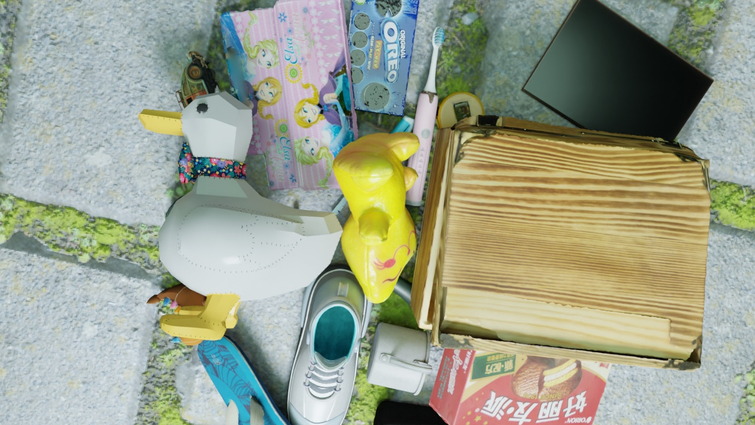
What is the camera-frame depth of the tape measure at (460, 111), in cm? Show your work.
Opposite edges: (436, 122), (482, 105)
Real span across the view ≈ 6.3 cm
Span in the image = √((482 - 436)² + (122 - 105)²) = 49 px
Focal length ≈ 540 px
Distance from the camera = focal length × real span / span in the image = 540 × 6.3 / 49 = 69.4 cm
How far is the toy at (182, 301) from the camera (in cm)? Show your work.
Opposite edges: (154, 294), (199, 343)
Real span across the view ≈ 8.4 cm
Span in the image = √((199 - 154)² + (343 - 294)²) = 67 px
Distance from the camera = focal length × real span / span in the image = 540 × 8.4 / 67 = 67.7 cm
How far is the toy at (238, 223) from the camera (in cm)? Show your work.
Opposite edges: (217, 92), (217, 339)
Real span across the view ≈ 27.7 cm
Span in the image = 339 - 92 = 247 px
Distance from the camera = focal length × real span / span in the image = 540 × 27.7 / 247 = 60.6 cm
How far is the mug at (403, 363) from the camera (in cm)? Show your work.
Opposite edges: (408, 328), (394, 389)
Real span across the view ≈ 8.1 cm
Span in the image = √((408 - 394)² + (389 - 328)²) = 63 px
Distance from the camera = focal length × real span / span in the image = 540 × 8.1 / 63 = 69.4 cm
